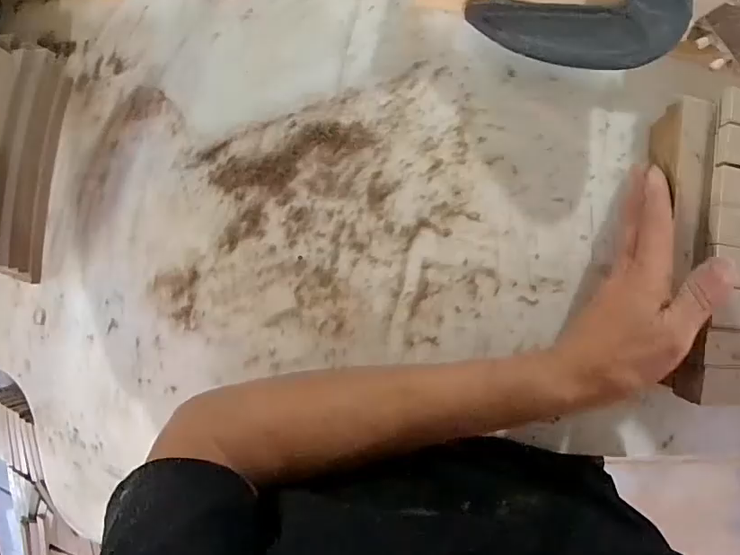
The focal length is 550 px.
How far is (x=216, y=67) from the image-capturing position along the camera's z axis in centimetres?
41.4

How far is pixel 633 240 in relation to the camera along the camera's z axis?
315mm

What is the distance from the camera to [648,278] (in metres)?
0.29

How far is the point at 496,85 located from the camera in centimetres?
38.5

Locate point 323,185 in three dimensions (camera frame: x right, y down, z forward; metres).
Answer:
(-0.036, -0.066, 0.406)

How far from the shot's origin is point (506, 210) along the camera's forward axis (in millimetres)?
386

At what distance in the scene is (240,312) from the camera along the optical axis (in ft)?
1.34

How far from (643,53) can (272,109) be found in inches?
10.70

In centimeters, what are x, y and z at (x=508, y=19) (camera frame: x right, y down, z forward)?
(8.8, -18.1, 34.9)

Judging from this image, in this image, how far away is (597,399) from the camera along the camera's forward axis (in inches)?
11.40

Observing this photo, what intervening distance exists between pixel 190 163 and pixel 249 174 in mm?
54

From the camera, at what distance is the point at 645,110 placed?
1.212 ft

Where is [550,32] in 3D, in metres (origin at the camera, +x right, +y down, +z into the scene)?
(0.115, -0.168, 0.335)

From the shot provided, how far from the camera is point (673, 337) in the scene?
0.878 ft

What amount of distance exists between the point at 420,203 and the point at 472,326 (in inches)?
3.72
